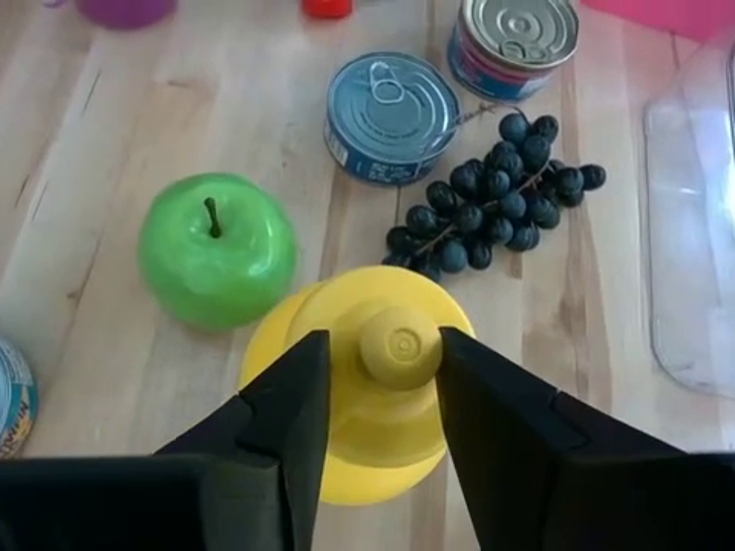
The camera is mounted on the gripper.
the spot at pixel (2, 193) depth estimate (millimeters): 286
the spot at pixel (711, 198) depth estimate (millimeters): 381
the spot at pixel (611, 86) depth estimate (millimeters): 399
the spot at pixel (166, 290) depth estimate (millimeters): 230
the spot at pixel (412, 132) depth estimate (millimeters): 316
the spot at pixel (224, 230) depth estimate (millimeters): 236
